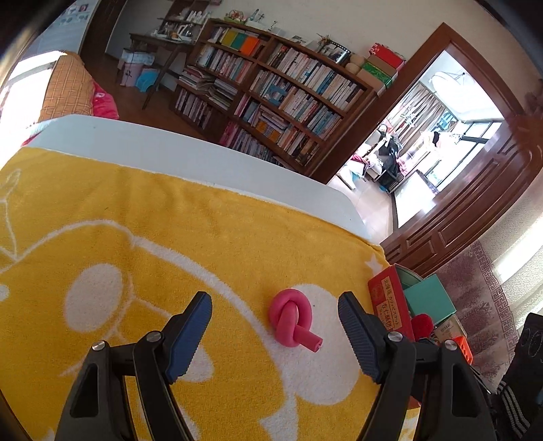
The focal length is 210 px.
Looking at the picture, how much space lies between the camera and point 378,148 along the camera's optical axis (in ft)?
11.219

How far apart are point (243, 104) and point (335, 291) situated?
163.4 cm

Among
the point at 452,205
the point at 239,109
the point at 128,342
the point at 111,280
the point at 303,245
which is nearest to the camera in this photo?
the point at 128,342

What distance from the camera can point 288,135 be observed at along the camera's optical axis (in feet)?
4.577

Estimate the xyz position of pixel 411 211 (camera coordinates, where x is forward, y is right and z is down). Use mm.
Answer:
(3047, 2377, -472)

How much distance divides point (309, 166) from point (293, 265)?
1.245 metres

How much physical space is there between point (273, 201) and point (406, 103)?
4887mm

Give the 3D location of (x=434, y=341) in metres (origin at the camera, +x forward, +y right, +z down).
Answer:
(0.240, 0.265, 0.170)

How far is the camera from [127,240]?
17.7cm

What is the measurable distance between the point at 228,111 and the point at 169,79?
3.935 feet

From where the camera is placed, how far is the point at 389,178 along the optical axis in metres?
3.956

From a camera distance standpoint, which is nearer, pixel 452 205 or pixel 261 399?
pixel 261 399

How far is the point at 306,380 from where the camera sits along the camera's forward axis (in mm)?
179

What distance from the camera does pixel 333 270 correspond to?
0.313 metres

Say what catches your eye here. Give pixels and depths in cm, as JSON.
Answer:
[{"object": "knotted pink tube", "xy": [293, 318], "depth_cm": 19.6}, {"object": "yellow towel", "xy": [170, 217], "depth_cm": 22.4}, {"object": "bench", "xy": [204, 163], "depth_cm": 33.2}]

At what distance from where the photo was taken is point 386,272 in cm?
31.4

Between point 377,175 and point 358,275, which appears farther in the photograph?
point 377,175

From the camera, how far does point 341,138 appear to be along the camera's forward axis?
1.363m
